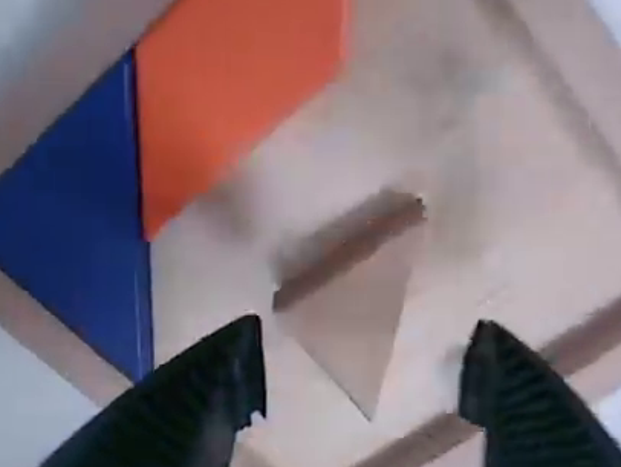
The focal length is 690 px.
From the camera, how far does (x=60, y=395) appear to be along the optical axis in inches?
5.89

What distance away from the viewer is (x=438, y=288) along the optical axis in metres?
0.134

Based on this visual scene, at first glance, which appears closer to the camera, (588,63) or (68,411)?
(588,63)

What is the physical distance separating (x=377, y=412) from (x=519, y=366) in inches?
1.84

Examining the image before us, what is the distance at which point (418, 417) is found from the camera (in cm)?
14.8

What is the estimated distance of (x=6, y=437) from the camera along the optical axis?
0.510 feet

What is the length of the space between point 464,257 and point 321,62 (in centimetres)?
4.6

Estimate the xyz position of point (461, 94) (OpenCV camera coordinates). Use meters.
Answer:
(0.026, -0.024, 0.117)

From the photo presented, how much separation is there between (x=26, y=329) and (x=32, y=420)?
2.8cm

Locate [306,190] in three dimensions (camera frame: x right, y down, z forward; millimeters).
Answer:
(-1, -8, 126)

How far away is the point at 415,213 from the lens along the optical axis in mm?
126

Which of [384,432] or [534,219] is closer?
[534,219]

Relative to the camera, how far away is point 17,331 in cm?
13.7

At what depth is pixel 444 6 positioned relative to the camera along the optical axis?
0.365ft

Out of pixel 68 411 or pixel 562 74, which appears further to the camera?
pixel 68 411

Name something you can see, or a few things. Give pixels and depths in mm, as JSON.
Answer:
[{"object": "tray floor", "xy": [505, 135], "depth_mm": 120}, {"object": "small wood-coloured triangle", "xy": [351, 313], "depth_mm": 134}, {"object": "orange parallelogram", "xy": [254, 74], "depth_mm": 115}, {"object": "dark blue triangle", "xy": [69, 228], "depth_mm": 127}]

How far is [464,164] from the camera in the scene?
0.403 ft

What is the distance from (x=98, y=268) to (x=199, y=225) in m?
0.021
